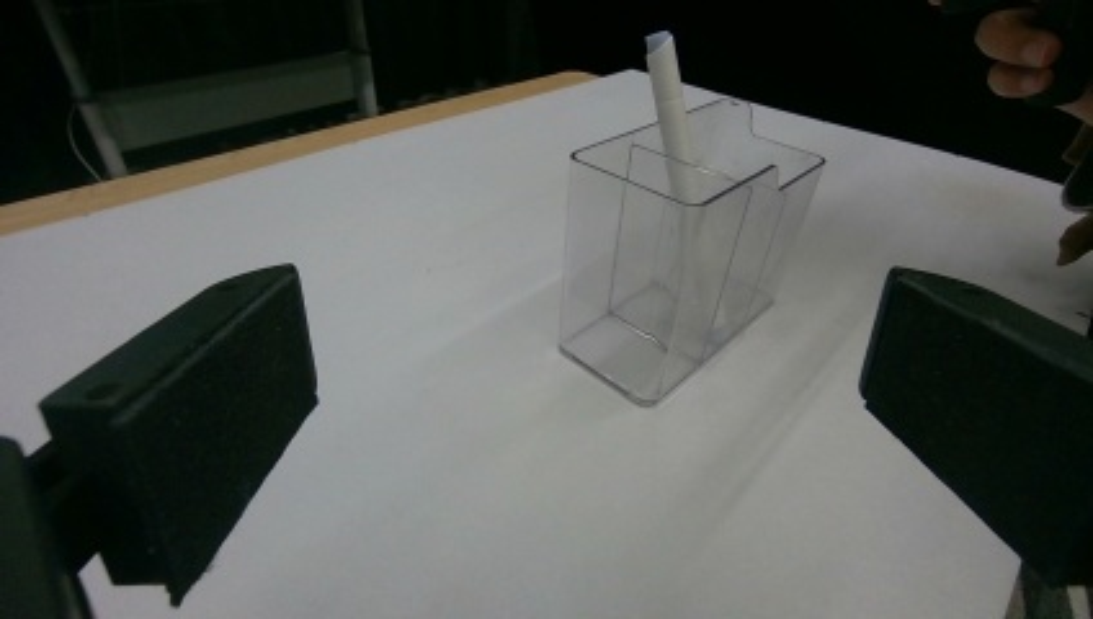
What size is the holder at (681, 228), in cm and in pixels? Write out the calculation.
Real span ≈ 16.1 cm
Edges: (611, 385), (721, 98)
Apparent span = √((721 − 611)² + (385 − 98)²) = 307 px
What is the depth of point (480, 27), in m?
2.429
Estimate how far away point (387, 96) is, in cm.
238.3
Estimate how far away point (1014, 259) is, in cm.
37.5
